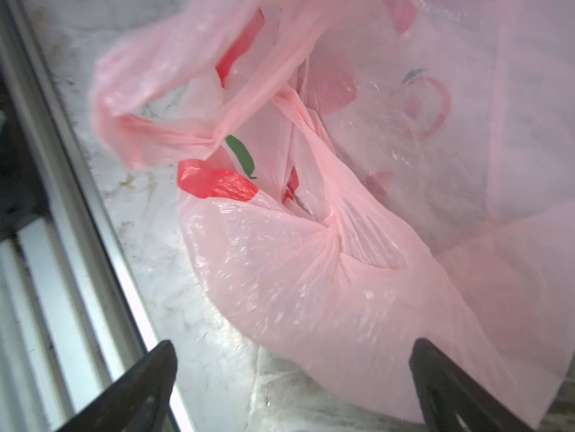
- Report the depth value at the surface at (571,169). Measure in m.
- 0.163 metres
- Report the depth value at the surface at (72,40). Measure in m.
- 0.240 metres
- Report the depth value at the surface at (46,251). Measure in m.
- 0.197 metres
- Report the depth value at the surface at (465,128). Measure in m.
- 0.178 metres
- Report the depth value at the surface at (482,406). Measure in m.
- 0.061 metres
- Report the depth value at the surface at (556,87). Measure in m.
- 0.176 metres
